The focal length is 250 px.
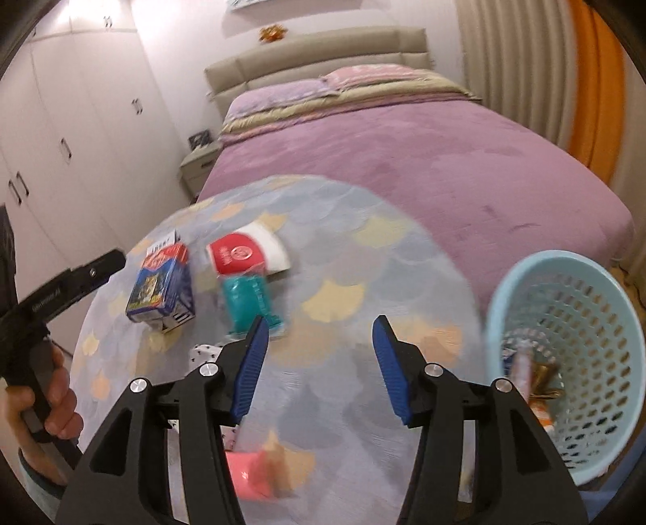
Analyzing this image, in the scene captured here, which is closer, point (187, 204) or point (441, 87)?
point (441, 87)

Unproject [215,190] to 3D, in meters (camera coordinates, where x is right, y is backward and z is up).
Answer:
(-0.432, -0.908, 0.293)

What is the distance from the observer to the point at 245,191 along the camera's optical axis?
38.6 centimetres

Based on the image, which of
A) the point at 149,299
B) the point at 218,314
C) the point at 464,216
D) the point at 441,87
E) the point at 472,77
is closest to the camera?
the point at 149,299

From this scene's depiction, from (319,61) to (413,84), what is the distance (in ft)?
2.58

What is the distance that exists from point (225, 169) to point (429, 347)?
114.2 centimetres

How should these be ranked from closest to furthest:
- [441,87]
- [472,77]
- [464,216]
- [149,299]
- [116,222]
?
[149,299], [464,216], [116,222], [441,87], [472,77]

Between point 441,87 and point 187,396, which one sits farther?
point 441,87

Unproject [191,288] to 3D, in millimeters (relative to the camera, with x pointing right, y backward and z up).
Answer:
(-155, -264, -30)

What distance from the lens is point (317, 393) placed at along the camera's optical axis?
0.554 ft

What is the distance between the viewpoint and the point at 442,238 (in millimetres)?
478

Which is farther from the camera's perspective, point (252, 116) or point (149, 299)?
point (252, 116)

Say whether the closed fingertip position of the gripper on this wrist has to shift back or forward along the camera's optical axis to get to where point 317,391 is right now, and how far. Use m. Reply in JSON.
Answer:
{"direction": "forward", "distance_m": 0.041}

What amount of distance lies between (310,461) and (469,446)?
11.3cm

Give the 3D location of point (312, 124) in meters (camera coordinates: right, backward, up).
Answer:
(-0.057, -1.215, 0.759)

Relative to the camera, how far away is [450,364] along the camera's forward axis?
15.8 cm

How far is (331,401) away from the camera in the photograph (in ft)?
0.53

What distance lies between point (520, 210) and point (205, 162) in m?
2.08

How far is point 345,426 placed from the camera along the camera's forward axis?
148 millimetres

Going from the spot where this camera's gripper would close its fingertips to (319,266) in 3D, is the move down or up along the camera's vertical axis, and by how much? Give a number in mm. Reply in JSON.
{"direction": "up", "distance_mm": 33}

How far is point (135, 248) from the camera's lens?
37.2 cm

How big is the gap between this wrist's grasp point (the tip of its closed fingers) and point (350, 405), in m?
0.07

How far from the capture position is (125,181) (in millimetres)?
1129

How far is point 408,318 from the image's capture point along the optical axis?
0.626 feet

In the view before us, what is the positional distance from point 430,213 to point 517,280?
1.213 feet

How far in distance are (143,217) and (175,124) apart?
3.698 feet

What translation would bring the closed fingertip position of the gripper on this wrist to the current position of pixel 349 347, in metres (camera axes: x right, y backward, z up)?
(0.020, -0.058, -0.030)
